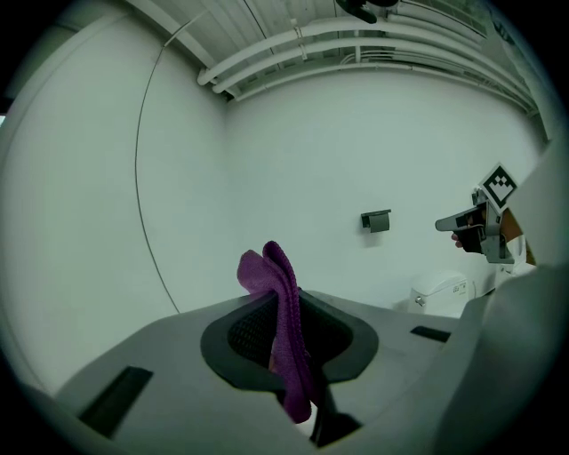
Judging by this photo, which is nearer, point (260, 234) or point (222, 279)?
point (222, 279)

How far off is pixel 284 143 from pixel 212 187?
695mm

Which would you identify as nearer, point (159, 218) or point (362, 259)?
point (159, 218)

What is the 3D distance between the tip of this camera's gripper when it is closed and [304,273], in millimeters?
978

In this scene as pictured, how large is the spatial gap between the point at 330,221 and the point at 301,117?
95.0 cm

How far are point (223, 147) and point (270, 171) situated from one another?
0.568 meters

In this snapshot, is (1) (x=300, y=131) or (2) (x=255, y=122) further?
(2) (x=255, y=122)

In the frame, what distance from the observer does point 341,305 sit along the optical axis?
7.8 centimetres

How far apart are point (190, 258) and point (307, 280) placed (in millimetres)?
841

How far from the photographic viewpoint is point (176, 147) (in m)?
0.668

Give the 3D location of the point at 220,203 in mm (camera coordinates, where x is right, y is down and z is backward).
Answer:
(-524, -176, -1017)

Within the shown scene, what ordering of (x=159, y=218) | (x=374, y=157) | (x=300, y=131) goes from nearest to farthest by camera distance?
(x=159, y=218) → (x=374, y=157) → (x=300, y=131)

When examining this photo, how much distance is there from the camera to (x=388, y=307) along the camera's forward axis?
0.823 metres

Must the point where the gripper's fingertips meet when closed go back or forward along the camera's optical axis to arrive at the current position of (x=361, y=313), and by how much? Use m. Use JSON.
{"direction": "back", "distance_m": 0.048}

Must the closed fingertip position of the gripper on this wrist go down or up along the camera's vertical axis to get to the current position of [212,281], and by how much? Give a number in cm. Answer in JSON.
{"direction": "down", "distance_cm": 32.5}

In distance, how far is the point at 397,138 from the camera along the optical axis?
2.564 ft

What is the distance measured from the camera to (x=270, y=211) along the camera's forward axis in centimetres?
109.4

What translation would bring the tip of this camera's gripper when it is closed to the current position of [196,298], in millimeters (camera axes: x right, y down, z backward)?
(-542, 387, -563)

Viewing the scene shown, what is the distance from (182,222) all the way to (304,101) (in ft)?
4.677

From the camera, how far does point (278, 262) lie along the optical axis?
0.106m

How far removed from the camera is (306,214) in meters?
1.012

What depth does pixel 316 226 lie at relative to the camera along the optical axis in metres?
0.991

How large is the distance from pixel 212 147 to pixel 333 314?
4.482ft

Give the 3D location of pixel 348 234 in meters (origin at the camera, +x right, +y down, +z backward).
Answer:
(0.466, 0.062, -0.925)

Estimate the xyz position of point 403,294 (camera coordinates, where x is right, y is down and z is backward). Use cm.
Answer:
(93.5, 54.7, -79.1)

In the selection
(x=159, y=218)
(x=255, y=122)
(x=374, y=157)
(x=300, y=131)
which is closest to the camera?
(x=159, y=218)

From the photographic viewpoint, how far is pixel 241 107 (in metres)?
1.182
